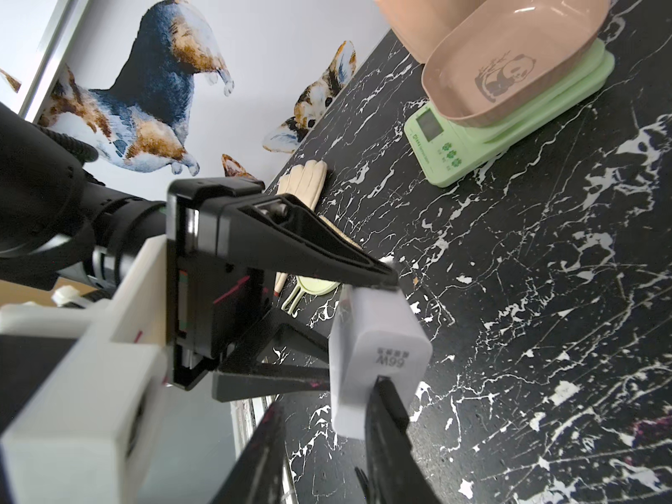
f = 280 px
distance from camera to point <165, 81> ... 21.5 inches
camera-to-point <441, 221> distance ... 13.4 inches
point <390, 180> distance from lens ... 16.5 inches
point <493, 241> to point <165, 81> dist ... 24.9 inches
far object point <493, 241> vs point <182, 240> ... point <493, 241>
point-to-point distance point <441, 221>–point <150, 174> ... 25.2 inches
depth to point <150, 174> ... 25.0 inches
